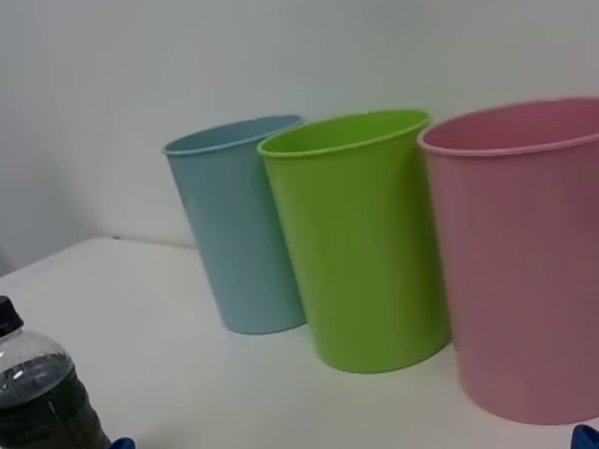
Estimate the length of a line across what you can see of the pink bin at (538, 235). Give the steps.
Actual size ≈ 26.5 cm
Edges: (534, 103), (534, 421)
Size in pixels = 421 − 103 = 318 px
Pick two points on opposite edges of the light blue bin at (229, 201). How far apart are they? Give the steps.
Actual size ≈ 25.7 cm
Edges: (232, 123), (235, 331)
Size in pixels = √((235 − 232)² + (331 − 123)²) = 208 px
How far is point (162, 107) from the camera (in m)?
0.89
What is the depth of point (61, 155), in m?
1.14
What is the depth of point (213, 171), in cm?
59.4
